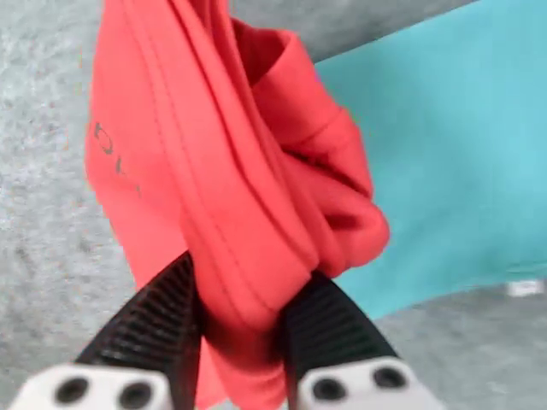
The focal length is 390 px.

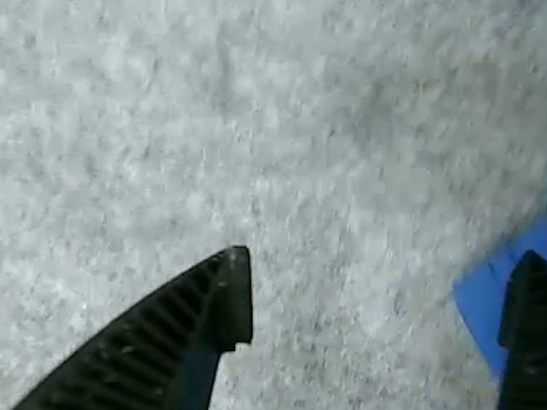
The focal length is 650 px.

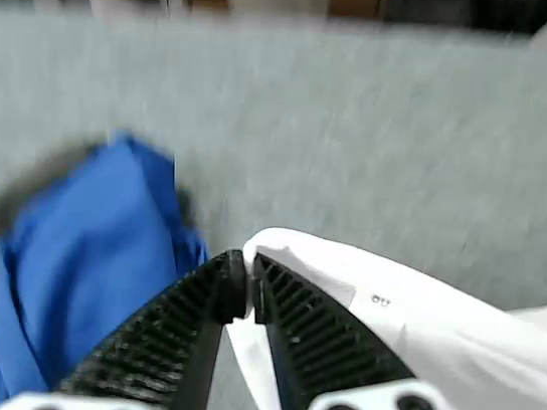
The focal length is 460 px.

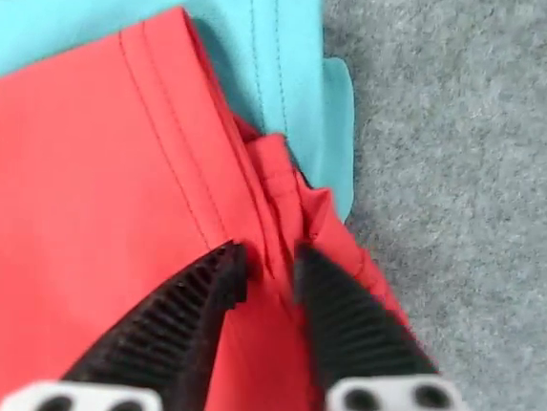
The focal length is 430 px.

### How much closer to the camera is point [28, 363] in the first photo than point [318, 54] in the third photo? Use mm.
187

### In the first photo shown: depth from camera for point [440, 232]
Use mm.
195

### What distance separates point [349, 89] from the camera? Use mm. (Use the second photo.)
163

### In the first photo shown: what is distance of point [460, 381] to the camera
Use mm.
243

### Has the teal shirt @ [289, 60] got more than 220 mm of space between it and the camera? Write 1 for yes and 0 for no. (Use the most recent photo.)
0

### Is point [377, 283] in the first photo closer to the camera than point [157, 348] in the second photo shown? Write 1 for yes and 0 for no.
0

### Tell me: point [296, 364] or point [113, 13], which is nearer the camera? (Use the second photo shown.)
point [113, 13]

